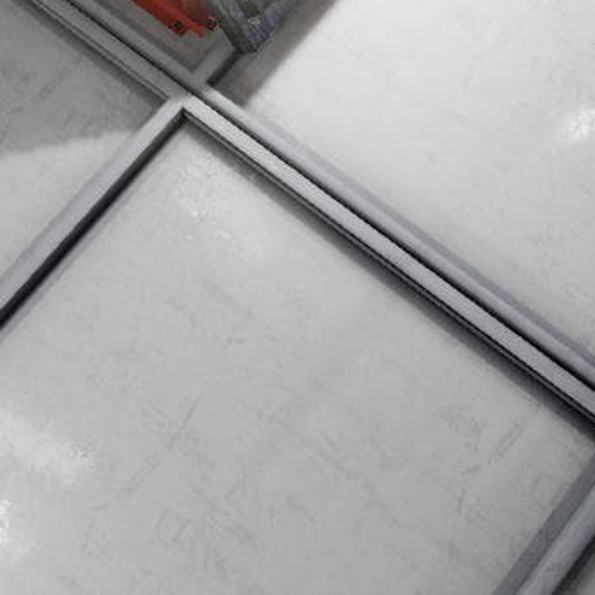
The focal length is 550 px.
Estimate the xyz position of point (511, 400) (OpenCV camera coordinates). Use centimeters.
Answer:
(68, 34, 176)

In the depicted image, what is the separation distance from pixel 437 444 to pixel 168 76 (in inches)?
60.9

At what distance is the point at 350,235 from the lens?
1.86 m

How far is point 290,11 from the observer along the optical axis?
6.42 ft

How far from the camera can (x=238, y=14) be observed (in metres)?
1.86

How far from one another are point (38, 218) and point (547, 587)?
79.1 inches

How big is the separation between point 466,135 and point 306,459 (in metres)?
1.24

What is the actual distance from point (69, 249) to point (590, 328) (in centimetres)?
175

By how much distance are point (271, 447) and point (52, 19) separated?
1.76 m

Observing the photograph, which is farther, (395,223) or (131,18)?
(131,18)

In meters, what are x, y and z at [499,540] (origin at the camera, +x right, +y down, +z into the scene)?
(0.61, 0.75, 1.65)

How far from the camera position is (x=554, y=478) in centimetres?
170

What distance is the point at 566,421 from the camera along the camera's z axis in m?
1.74

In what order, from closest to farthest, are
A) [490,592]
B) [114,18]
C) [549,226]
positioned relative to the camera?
1. [490,592]
2. [549,226]
3. [114,18]

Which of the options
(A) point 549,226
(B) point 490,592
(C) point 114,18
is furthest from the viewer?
(C) point 114,18

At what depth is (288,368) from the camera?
1.79 metres

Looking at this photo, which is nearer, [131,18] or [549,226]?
[549,226]

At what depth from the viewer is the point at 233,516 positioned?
166cm

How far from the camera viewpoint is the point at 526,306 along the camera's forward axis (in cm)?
184

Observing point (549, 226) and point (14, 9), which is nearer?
point (549, 226)

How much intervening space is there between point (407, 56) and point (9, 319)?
167 cm

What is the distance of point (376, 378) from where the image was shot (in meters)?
1.78

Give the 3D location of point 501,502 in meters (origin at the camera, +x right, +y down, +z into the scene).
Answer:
(0.63, 0.64, 1.68)
